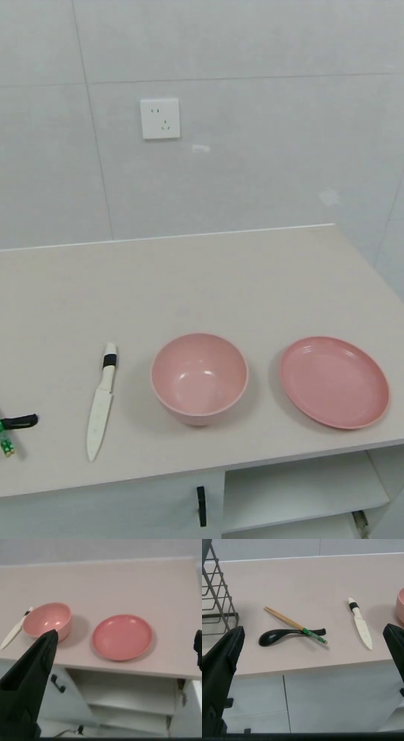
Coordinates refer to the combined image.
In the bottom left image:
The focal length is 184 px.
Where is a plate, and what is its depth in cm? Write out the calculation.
Position in the image: (122, 637)
Edge pixels: (91, 637), (153, 637)
Apparent size = 153 − 91 = 62 px
Actual size ≈ 17.0 cm
Depth = focal length × actual size / apparent size = 184 × 17.0 / 62 = 50.5 cm
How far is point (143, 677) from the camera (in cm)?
82.6
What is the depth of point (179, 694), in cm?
58.7
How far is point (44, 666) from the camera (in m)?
0.10
